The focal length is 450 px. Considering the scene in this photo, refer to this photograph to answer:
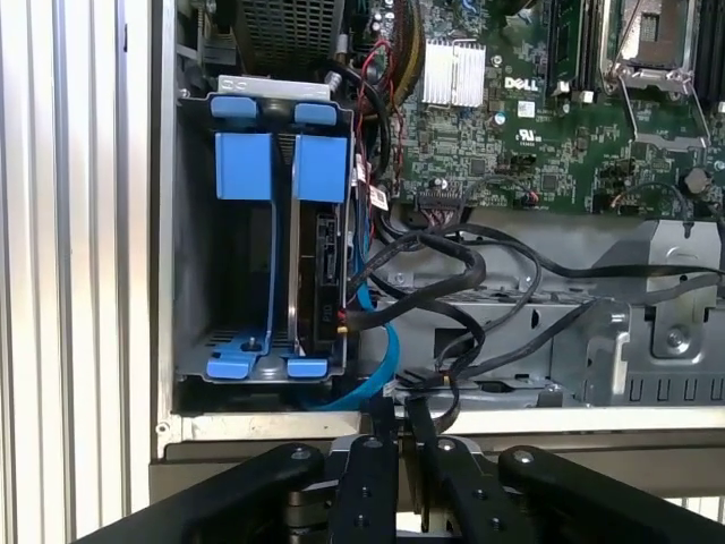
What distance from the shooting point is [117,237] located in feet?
1.04

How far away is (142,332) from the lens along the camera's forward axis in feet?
1.06

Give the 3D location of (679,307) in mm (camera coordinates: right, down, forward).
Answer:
(196, 18, 274)

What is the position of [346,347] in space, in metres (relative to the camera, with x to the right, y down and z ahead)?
(-0.007, 0.029, 0.191)

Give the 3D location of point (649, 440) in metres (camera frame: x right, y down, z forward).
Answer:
(0.129, 0.073, 0.199)

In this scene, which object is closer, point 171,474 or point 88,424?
point 171,474

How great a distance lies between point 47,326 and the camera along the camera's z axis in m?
0.31

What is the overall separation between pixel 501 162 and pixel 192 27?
0.752 ft

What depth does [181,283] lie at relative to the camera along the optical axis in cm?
19.0

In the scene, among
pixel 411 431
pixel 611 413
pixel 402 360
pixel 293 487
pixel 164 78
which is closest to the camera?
pixel 293 487

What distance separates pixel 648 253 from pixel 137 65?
361 mm

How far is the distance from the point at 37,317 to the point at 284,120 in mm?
250

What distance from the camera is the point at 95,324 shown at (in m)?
0.32

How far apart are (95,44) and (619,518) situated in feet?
1.25

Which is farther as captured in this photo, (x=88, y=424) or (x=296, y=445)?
(x=88, y=424)

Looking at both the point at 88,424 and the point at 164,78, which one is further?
the point at 88,424

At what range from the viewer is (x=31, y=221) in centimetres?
30.5

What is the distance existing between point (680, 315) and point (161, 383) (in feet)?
0.96

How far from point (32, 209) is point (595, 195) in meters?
0.41

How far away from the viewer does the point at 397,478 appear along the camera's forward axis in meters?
0.10

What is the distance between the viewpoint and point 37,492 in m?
0.32

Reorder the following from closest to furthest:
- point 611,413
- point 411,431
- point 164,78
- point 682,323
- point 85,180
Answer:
point 411,431
point 164,78
point 611,413
point 682,323
point 85,180

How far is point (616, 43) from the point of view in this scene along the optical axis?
0.34 metres
